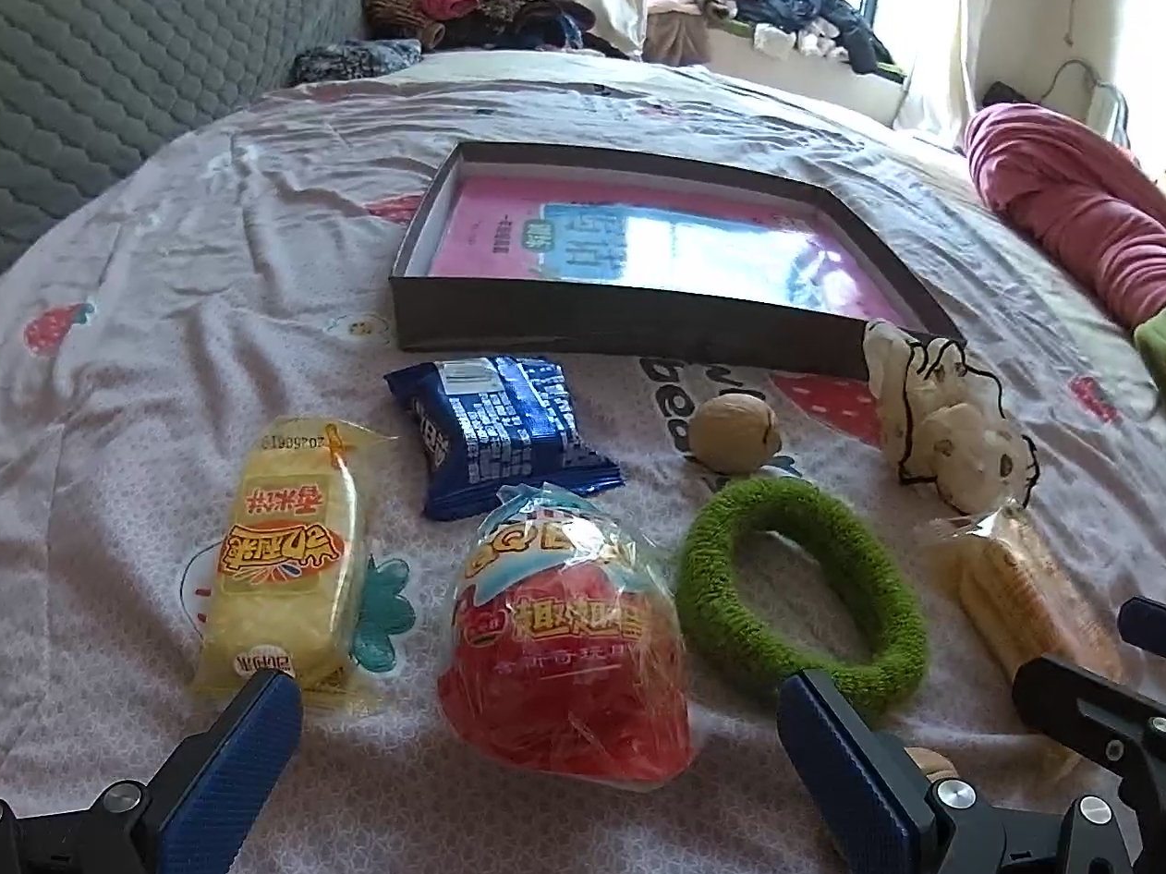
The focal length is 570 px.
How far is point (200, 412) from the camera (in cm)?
20.5
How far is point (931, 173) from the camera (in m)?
0.745
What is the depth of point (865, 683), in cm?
12.3
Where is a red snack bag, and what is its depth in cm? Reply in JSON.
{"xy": [568, 656], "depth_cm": 10.4}
